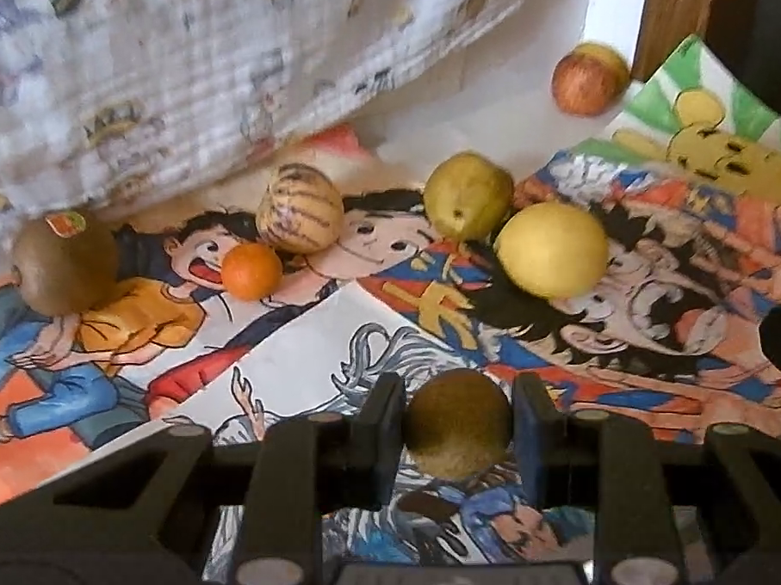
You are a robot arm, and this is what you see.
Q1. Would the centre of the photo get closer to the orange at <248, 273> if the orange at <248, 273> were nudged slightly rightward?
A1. Yes.

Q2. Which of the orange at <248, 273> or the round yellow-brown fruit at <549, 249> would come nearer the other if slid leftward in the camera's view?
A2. The round yellow-brown fruit.

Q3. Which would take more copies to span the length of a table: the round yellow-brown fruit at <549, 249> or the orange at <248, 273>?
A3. The orange.

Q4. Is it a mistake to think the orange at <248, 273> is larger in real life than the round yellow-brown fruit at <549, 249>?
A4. Yes.

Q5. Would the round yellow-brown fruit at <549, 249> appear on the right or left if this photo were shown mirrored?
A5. Left.

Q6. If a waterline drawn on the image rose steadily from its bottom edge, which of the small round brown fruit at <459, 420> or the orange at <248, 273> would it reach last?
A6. The orange.

